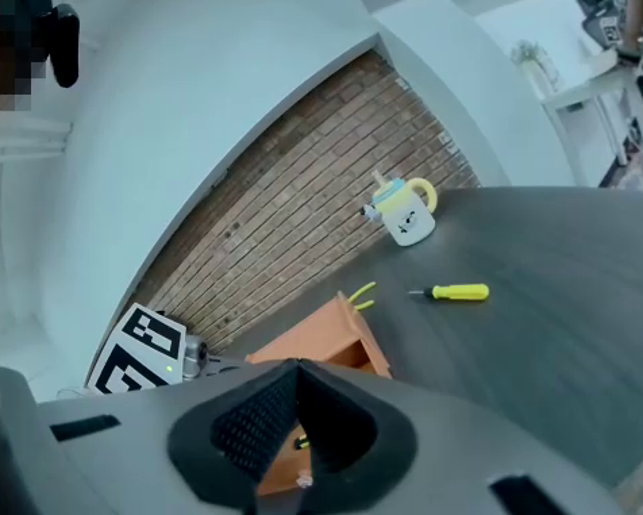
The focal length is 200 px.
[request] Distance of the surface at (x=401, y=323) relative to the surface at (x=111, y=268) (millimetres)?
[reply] 1646 millimetres
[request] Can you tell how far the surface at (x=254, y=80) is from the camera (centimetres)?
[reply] 65.3 centimetres
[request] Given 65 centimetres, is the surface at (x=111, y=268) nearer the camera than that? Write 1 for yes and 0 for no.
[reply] 0
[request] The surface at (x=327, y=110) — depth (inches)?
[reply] 30.8 inches
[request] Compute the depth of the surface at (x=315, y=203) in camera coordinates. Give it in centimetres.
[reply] 89.0 centimetres
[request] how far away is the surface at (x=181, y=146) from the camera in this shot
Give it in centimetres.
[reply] 73.8 centimetres
